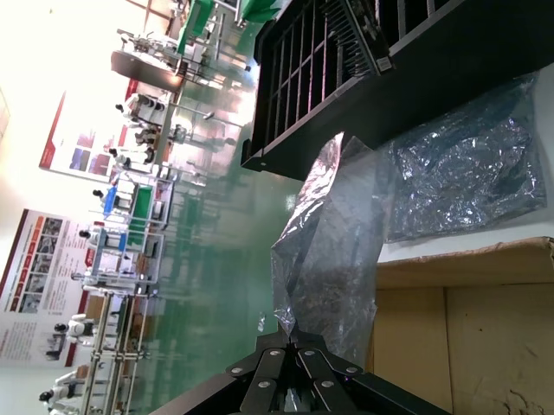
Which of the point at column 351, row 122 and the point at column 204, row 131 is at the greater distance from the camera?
the point at column 204, row 131
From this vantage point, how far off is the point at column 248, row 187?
3.52 m
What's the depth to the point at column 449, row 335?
0.40 m
